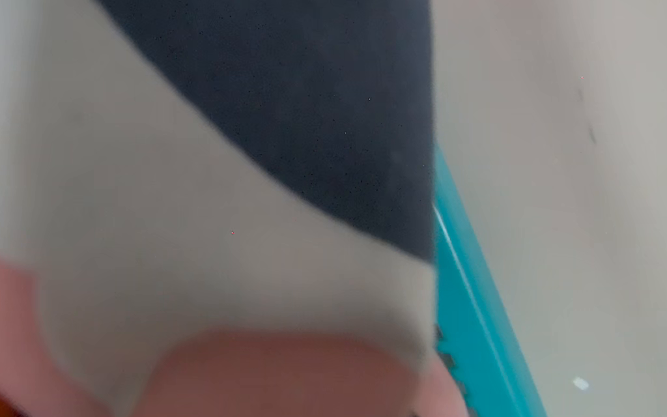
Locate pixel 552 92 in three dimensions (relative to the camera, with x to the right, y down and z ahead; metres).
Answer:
(0.061, -0.033, 0.140)

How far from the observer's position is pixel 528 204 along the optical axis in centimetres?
16.0

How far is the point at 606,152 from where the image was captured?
0.473ft

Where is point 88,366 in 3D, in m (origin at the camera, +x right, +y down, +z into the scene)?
(-0.034, 0.021, 0.059)

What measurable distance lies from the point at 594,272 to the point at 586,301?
0.011 m

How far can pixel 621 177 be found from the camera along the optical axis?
14.7 cm

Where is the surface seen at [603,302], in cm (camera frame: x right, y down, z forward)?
(8.3, 2.6, 17.1)

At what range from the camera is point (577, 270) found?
0.550ft

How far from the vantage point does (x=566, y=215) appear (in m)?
0.159

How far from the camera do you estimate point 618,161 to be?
145 millimetres

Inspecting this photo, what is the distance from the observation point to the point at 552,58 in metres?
0.135

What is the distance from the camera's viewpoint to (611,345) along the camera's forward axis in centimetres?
17.9

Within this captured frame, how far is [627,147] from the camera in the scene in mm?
142

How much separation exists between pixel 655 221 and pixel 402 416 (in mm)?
114
